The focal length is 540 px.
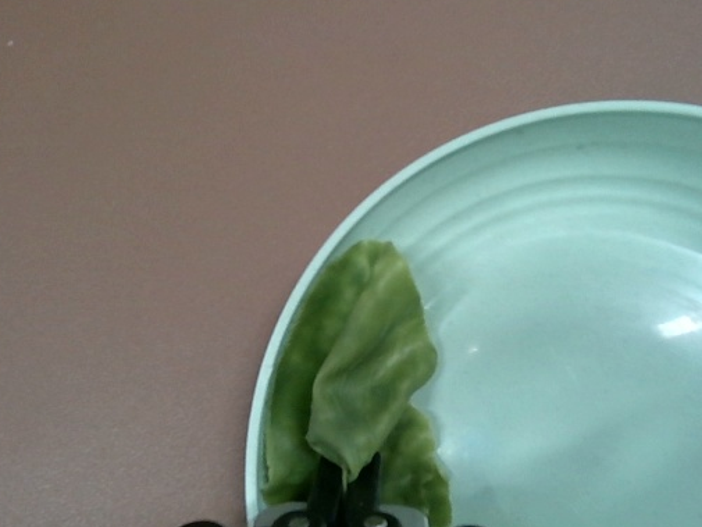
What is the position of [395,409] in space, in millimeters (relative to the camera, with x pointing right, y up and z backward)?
(12, -39, -143)

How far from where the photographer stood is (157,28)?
216mm

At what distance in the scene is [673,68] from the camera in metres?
0.208

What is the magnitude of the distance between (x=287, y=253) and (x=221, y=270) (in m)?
0.023

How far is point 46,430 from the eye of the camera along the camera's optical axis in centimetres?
17.0

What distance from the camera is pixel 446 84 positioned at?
20.7cm

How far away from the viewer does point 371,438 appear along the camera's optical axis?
13.6 cm

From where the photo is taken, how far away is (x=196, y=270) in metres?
0.185

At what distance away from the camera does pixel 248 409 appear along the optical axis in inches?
6.72

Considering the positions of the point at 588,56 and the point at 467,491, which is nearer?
the point at 467,491

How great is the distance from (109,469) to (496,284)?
134 millimetres

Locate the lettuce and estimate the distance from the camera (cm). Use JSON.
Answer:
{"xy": [367, 369], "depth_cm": 14.3}

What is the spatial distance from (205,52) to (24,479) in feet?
0.523

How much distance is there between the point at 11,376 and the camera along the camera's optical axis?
17.5 centimetres

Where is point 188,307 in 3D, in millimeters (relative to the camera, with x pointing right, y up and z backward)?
(-54, -15, -181)

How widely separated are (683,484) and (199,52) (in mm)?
224

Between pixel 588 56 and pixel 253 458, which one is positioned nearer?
pixel 253 458

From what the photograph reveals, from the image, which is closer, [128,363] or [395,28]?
[128,363]
